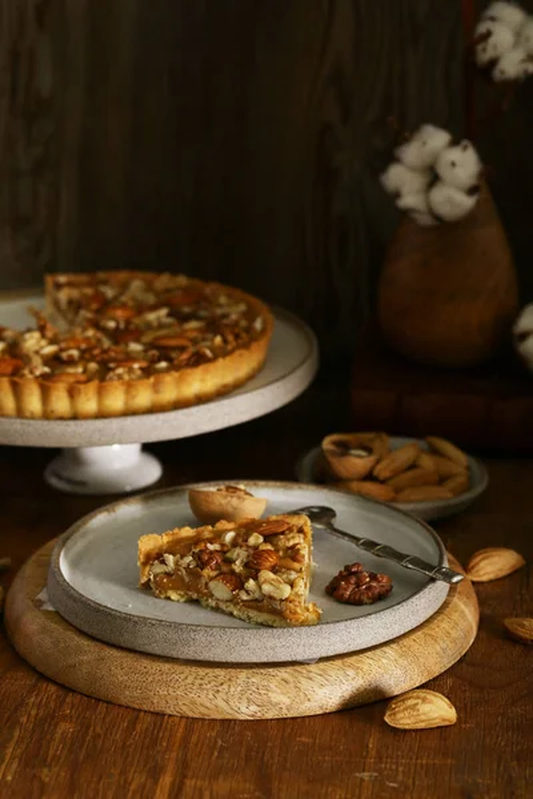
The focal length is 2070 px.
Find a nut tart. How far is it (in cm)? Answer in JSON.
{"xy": [236, 569], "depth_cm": 108.8}
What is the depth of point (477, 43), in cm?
136.6
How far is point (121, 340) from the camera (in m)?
1.366
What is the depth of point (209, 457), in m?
1.441
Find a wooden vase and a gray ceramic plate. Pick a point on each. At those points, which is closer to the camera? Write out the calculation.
Wooden vase: pixel (449, 289), depth ≈ 141.2 cm
Gray ceramic plate: pixel (224, 637), depth ≈ 105.0 cm
Comparison: 105.0 < 141.2
Closer to the camera: gray ceramic plate
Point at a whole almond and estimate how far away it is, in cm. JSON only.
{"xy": [420, 711], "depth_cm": 103.5}
